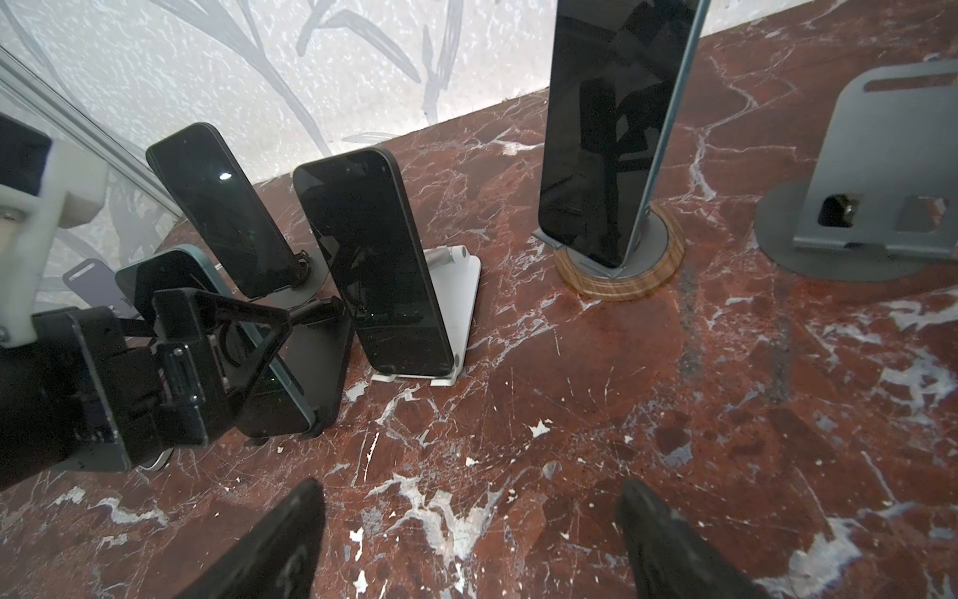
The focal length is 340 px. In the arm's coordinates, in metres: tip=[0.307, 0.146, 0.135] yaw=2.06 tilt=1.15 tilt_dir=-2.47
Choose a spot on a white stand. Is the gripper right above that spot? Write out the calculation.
White stand: at (454, 265)
Where the gripper would land: (548, 534)
Error right in the picture ≈ -0.051 m
Error up in the picture ≈ 0.190 m
Picture right, in the arm's axes = (cos(yaw), sin(yaw)) = (cos(2.06), sin(2.06)) = (-0.470, 0.883)
Picture up, in the arm's axes = (-sin(yaw), cos(yaw)) = (-0.883, -0.470)
Move = error right · picture right + error up · picture up = -0.051 · (-0.470, 0.883) + 0.190 · (-0.883, -0.470) = (-0.144, -0.134) m
New position = tip + move = (0.307, 0.146) + (-0.144, -0.134) = (0.163, 0.012) m
Distance to move = √((-0.144)² + (-0.134)²) = 0.197 m
Lined up (within 0.02 m)? 0.197 ≥ 0.02, so no
